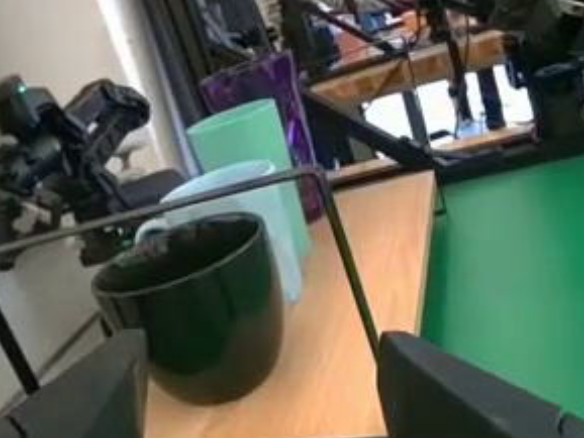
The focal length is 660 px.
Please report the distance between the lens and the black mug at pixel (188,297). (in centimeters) 34.5
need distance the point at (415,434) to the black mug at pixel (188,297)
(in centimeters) 26.3
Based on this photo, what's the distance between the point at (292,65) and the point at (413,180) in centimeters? 16.3
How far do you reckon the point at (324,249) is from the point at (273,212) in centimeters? 9.2
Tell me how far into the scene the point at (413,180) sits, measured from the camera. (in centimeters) 65.6
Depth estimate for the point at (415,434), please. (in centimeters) 9.2
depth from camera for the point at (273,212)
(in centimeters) 47.2
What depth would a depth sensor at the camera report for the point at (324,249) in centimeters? 55.0
